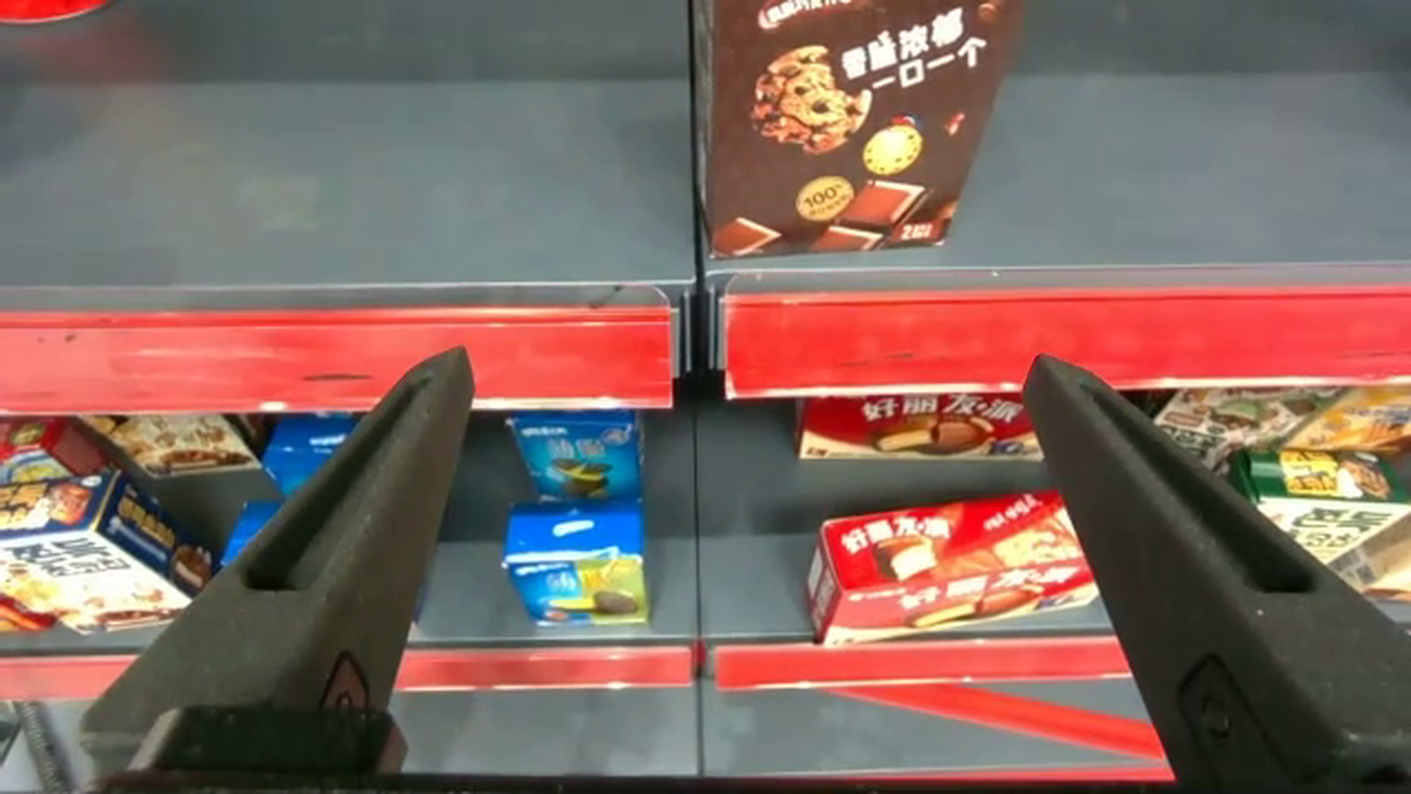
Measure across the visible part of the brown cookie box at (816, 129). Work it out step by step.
Real size ≈ 9.3 cm
Edges: (699, 129), (982, 129)
Apparent size = 982 − 699 = 283 px
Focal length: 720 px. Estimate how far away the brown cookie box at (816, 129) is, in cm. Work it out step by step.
Distance = focal length × real size / apparent size = 720 × 9.3 / 283 = 23.7 cm
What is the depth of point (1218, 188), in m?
0.295
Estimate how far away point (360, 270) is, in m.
0.283
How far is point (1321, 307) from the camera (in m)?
0.269
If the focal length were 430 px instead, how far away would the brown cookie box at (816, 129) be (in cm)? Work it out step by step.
Distance = focal length × real size / apparent size = 430 × 9.3 / 283 = 14.1 cm
